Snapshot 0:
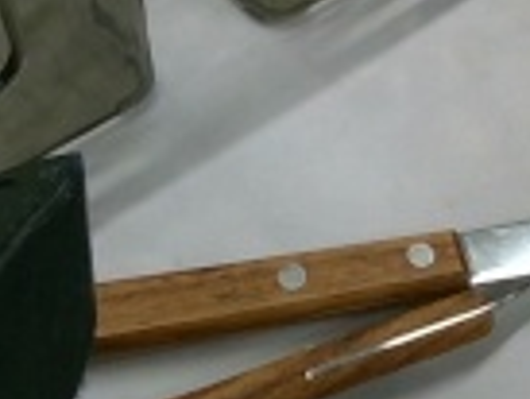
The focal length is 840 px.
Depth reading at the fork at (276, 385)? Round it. Roughly 16 centimeters
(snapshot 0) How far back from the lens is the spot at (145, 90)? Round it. Roughly 22 centimeters
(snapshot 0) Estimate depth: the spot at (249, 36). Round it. Roughly 23 centimeters
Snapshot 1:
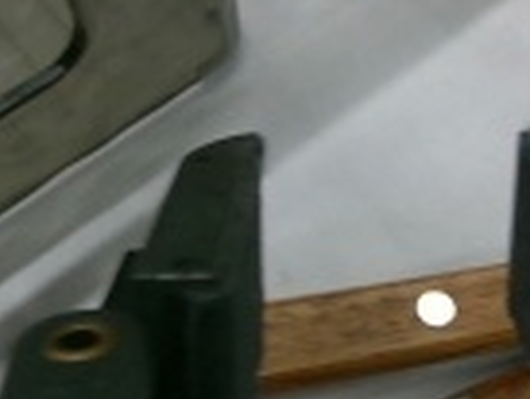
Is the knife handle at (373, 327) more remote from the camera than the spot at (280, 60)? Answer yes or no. No
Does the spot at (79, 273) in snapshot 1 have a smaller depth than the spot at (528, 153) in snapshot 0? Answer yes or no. Yes
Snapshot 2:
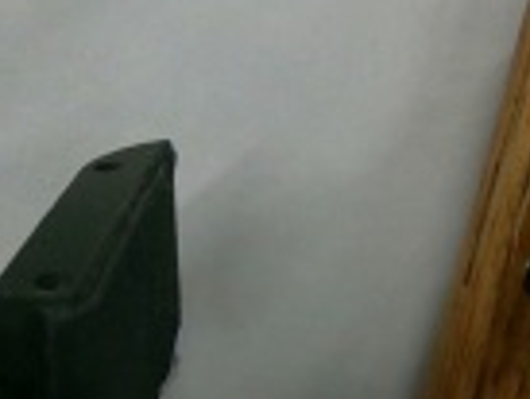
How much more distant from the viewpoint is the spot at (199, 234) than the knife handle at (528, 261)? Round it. Roughly 3 centimeters
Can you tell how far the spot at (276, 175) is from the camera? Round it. Roughly 12 centimeters
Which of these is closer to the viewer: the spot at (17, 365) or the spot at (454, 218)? The spot at (17, 365)
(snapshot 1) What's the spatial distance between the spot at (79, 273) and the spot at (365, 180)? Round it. Roughly 6 centimeters
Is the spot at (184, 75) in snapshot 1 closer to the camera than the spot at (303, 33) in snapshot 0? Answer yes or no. Yes
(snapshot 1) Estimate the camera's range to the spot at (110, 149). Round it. Roughly 17 centimeters
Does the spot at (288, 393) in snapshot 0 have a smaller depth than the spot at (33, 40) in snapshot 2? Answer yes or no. No
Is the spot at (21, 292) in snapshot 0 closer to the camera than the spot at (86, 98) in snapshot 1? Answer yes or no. Yes
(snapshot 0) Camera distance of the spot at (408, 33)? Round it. Roughly 23 centimeters
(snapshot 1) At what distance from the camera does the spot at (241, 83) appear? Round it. Roughly 18 centimeters
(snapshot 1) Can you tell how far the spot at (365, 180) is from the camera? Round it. Roughly 17 centimeters
